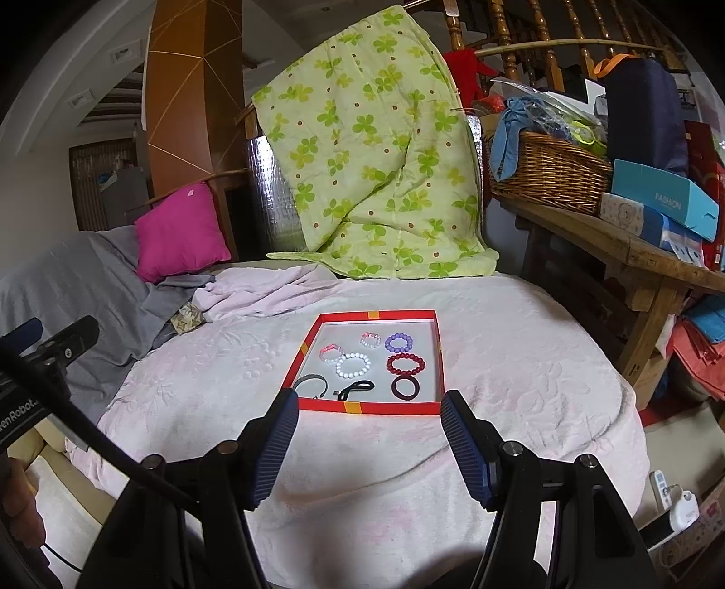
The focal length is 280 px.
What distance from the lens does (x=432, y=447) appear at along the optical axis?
13.89 inches

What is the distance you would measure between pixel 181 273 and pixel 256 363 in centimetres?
60.5

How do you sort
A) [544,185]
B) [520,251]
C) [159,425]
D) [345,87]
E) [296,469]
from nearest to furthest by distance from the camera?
[296,469], [159,425], [544,185], [345,87], [520,251]

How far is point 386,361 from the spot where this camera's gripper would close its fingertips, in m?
0.391

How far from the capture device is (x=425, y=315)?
2.009ft

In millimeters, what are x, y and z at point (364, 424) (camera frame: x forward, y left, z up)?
(402, 5, -158)

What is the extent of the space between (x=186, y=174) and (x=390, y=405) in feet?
3.905

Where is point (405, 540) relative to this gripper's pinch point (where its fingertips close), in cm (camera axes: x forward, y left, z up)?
(12.0, -4.3, -22.2)

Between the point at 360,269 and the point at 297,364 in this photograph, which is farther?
the point at 360,269

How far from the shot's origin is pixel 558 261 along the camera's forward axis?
0.934 meters

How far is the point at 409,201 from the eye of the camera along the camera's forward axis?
3.295 ft

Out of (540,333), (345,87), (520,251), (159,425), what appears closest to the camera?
(159,425)

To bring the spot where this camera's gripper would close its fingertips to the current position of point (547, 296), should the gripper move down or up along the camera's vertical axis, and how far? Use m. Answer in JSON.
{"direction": "up", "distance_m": 0.103}

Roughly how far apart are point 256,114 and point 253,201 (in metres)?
0.425

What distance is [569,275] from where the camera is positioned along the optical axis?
85.1 cm

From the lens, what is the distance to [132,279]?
70.4 centimetres

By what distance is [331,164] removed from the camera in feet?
3.198

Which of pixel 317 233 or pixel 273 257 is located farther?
pixel 317 233

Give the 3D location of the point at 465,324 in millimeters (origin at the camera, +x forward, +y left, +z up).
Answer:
(611, -225, -10)

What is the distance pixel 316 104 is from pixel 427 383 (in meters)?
1.120

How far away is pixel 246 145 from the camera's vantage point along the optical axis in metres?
1.025

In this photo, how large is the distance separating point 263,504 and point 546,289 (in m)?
1.250

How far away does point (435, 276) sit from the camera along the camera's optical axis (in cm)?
85.1

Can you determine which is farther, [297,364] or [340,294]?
[340,294]

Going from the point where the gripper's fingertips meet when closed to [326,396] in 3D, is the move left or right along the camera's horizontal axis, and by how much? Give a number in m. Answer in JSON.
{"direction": "left", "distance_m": 0.069}

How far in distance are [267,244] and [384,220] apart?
59.1 centimetres

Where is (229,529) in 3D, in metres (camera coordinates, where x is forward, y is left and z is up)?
(0.045, 0.032, -0.049)
